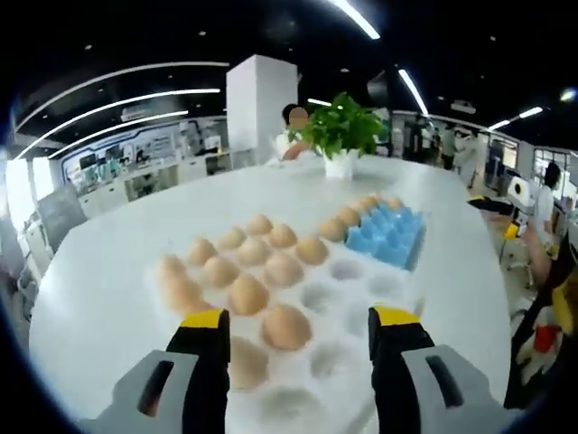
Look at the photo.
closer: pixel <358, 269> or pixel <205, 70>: Pixel <358, 269>
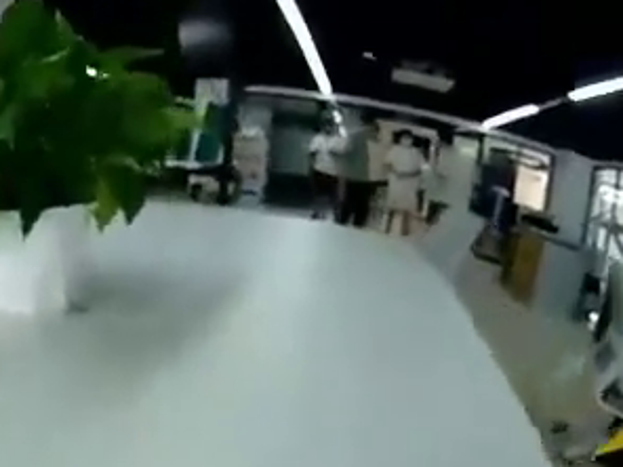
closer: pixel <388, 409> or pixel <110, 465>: Pixel <110, 465>
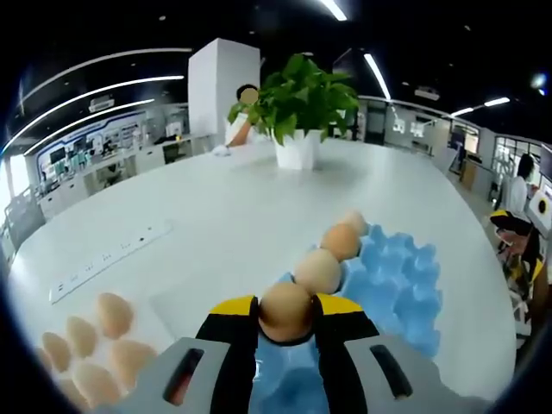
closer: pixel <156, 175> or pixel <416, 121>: Pixel <156, 175>
